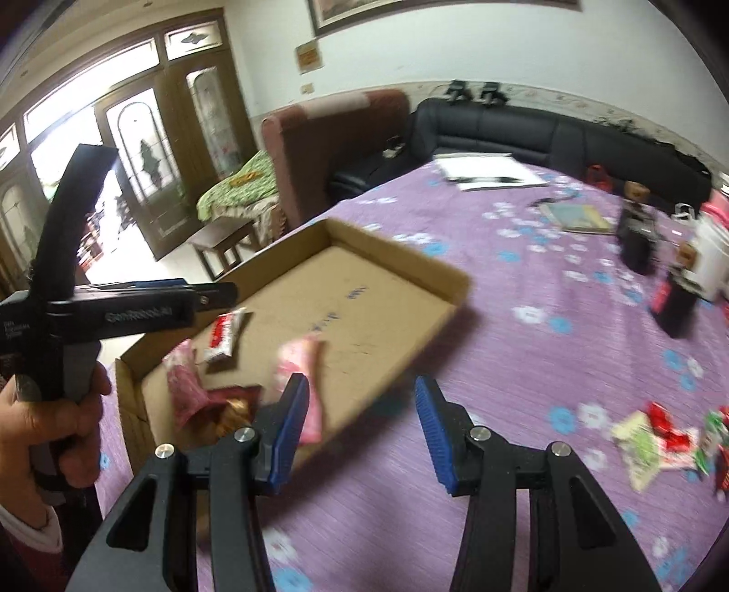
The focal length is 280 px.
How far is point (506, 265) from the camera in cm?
27.2

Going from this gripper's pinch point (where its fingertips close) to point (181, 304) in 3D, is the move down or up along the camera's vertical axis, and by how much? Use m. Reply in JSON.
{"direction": "up", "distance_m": 0.037}

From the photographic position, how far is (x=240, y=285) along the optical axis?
28.8 cm

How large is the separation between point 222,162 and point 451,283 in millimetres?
3274

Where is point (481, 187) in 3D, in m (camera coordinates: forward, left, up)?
(0.427, -0.207, 0.208)

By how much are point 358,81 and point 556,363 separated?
220.9 centimetres

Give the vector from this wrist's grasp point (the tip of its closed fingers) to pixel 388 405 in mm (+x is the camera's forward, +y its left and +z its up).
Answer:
(58, -17, -33)

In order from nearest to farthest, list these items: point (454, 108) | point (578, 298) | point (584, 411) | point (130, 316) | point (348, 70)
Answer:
point (130, 316) → point (584, 411) → point (578, 298) → point (454, 108) → point (348, 70)

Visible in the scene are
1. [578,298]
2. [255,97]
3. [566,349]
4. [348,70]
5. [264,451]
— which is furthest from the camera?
[255,97]

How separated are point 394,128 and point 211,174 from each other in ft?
7.10

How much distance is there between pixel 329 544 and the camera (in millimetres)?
121

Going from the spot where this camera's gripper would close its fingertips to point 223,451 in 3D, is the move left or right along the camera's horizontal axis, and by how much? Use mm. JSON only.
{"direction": "left", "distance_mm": 41}

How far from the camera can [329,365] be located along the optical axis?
0.709 feet

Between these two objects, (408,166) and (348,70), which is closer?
(408,166)

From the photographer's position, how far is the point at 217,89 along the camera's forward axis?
2.04m

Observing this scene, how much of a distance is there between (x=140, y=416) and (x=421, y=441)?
0.24 meters

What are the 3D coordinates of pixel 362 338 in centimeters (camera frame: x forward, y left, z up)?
(23.2, 0.0, -2.7)

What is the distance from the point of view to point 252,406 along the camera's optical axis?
0.17m

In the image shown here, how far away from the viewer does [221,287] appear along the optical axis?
6.81 inches

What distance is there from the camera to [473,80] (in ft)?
3.66

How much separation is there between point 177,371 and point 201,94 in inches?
128.66

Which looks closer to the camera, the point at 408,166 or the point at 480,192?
the point at 480,192

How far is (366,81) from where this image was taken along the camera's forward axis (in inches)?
60.72

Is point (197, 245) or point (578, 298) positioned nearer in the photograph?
point (578, 298)

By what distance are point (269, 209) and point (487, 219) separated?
1.38m

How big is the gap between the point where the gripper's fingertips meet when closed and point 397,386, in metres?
0.07

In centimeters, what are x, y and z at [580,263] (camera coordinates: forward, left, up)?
(25.7, -25.9, 5.0)
